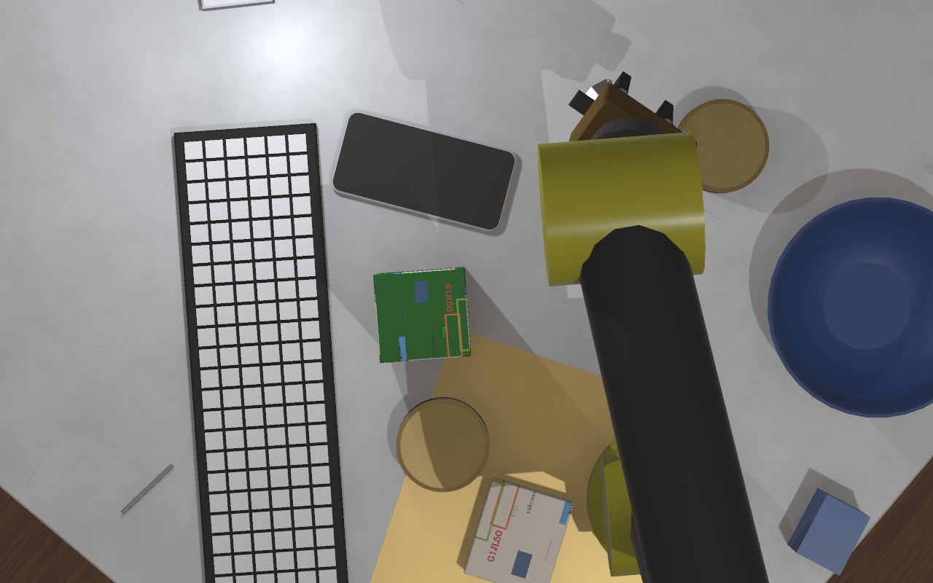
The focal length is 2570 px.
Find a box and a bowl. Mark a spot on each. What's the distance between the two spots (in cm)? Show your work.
Box: at (422, 315), depth ≈ 216.5 cm
Bowl: at (859, 307), depth ≈ 236.0 cm
Gap across the image ≈ 39.7 cm
Depth gap = 236.0 - 216.5 = 19.5 cm
Straight-line distance = √(gap across the image² + depth gap²) = √(39.7² + 19.5²) = 44.2 cm
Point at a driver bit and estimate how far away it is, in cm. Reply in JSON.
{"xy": [147, 489], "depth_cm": 236.4}
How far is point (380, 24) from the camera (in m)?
2.361
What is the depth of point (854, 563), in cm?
306.1
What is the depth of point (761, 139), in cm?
232.7
